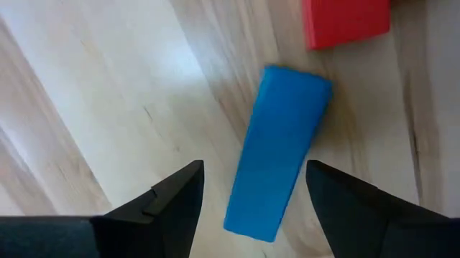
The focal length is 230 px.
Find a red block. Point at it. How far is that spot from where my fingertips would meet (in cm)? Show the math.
Where the fingertips would meet: pixel (253, 171), depth ≈ 11.0 cm
Red block: pixel (346, 22), depth ≈ 8.8 cm
Ahead = object depth - fingertip depth = 8.8 - 11.0 = -2.2 cm
Right of the fingertips ≈ 3.3 cm
Down from the fingertips ≈ -6.0 cm
Straight-line distance = √(ahead² + right² + down²) = √((-2.2)² + 3.3² + (-6.0)²) = 7.2 cm
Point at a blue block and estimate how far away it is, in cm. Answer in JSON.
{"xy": [277, 151], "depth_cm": 11.2}
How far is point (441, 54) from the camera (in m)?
0.099
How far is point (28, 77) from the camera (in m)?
0.129
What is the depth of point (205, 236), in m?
0.154
